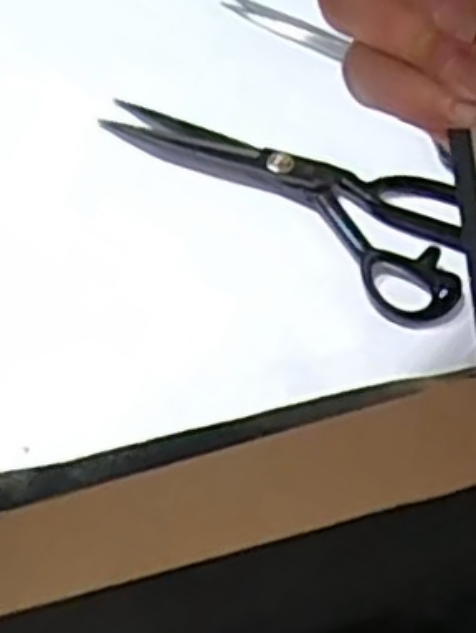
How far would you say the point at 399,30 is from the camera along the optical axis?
245 millimetres

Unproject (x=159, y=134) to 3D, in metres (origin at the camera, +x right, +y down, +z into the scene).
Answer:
(-0.049, -0.114, 0.606)

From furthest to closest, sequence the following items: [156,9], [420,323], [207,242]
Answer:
[156,9] → [207,242] → [420,323]

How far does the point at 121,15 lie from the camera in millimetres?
762

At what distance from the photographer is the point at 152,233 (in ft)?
2.003

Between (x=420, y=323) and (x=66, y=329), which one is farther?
(x=66, y=329)

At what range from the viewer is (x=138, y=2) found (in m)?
0.756

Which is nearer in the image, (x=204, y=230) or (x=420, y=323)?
(x=420, y=323)

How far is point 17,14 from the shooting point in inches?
31.38

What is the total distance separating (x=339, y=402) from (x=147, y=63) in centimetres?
47.9

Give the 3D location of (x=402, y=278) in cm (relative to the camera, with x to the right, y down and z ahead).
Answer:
(9.0, -2.1, 54.1)

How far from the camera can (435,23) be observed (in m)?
0.235

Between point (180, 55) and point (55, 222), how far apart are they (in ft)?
0.632

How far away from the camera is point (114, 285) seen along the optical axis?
2.039 feet

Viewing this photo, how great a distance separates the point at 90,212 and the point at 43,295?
0.204ft

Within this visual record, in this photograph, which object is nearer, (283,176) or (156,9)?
(283,176)

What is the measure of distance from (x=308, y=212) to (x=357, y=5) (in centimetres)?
32.1

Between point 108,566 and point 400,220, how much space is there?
33.9cm

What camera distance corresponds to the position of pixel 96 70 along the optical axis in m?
0.781

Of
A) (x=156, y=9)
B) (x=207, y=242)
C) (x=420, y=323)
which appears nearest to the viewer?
(x=420, y=323)

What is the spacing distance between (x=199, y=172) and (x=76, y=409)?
0.544 ft

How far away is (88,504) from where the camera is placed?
30.8 centimetres

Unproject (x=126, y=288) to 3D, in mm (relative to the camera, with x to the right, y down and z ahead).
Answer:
(-71, -18, 618)
